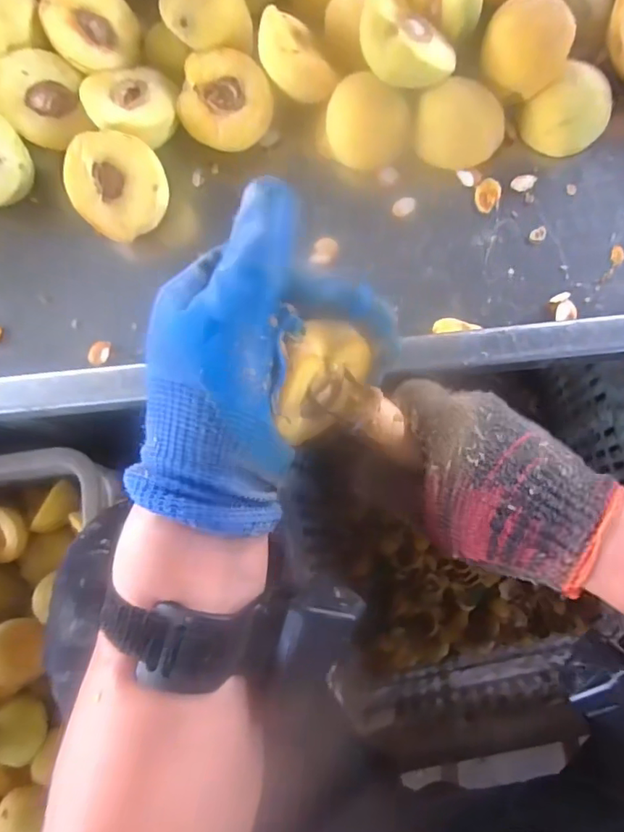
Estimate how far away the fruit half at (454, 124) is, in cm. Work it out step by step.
Opposite edges: (457, 76), (457, 172)
Real span ≈ 6.3 cm
Span in the image = 172 - 76 = 96 px
Focal length ≈ 530 px
Depth = focal length · real span / span in the image = 530 · 6.3 / 96 = 34.8 cm
